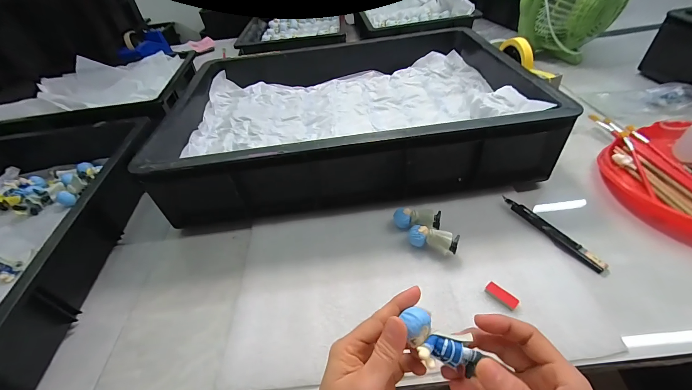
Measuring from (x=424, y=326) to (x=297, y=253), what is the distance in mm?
229

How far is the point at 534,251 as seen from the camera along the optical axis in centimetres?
37.4

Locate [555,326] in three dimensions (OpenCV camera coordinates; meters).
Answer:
(0.220, 0.138, 0.314)

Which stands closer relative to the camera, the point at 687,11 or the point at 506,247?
the point at 506,247

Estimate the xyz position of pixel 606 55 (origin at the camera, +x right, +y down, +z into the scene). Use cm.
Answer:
(64.9, -34.9, 74.5)

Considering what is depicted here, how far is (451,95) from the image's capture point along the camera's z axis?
1.890ft

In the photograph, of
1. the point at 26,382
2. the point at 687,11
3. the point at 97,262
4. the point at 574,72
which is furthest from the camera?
the point at 574,72

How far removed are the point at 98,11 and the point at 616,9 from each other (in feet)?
4.449

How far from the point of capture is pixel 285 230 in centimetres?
44.3

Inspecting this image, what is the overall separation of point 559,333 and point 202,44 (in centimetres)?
125.5

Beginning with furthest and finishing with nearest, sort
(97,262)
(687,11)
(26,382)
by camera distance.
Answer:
(687,11) > (97,262) > (26,382)

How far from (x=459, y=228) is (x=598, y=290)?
0.162 m

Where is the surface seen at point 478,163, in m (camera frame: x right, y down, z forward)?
(0.189, -0.045, 0.428)

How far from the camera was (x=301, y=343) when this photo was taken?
327mm

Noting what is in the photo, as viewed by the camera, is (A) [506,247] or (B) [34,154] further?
(B) [34,154]

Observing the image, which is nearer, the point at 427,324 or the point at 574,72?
the point at 427,324

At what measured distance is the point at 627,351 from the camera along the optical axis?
29.3 centimetres

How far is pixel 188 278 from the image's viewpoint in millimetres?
410

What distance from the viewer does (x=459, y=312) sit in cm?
33.3

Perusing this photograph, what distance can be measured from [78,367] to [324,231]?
12.59 inches

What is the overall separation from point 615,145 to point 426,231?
378mm

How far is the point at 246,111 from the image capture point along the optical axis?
58.6 centimetres

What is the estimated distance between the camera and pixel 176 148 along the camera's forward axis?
1.529 feet
